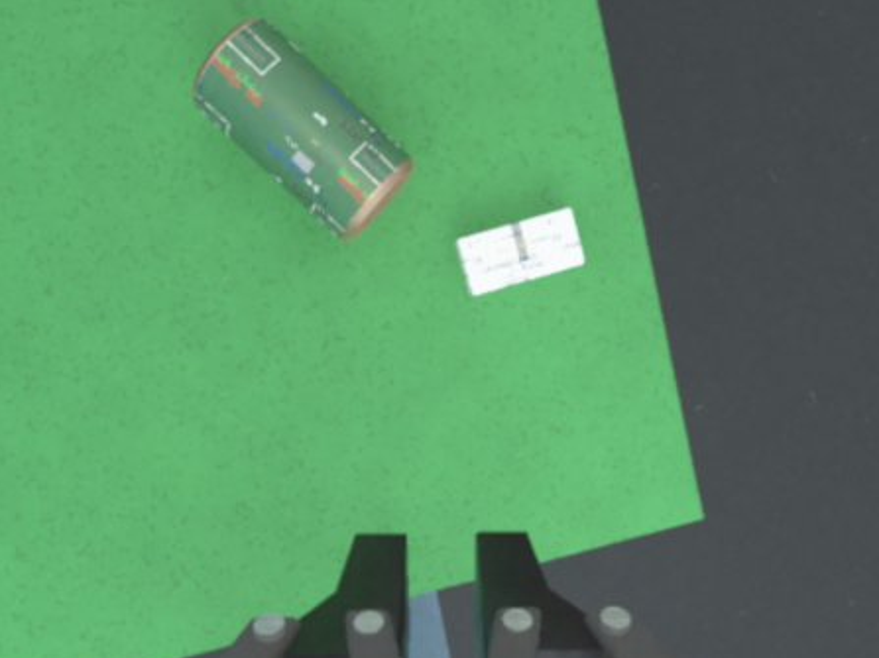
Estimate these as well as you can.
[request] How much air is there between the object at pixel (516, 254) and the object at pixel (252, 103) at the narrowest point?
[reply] 4.8 cm
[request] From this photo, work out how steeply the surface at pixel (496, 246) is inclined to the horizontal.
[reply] 0°
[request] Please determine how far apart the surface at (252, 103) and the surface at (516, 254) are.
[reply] 18.0 cm
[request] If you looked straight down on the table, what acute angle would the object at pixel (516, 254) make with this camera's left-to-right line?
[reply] 16°
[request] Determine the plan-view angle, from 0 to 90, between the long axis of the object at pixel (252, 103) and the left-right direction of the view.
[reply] 43°
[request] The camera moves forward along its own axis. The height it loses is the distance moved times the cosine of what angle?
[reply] 4°
